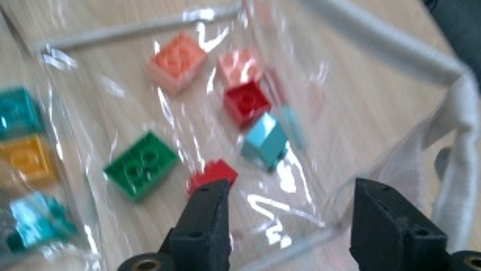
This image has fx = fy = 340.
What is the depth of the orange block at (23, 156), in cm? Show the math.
Real span ≈ 3.3 cm
Edge pixels: (18, 140), (32, 183)
Span in the image = √((32 - 18)² + (183 - 140)²) = 45 px
Depth = focal length × real span / span in the image = 340 × 3.3 / 45 = 24.9 cm
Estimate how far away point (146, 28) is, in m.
0.313
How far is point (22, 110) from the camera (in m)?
0.252
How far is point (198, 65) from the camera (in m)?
0.292
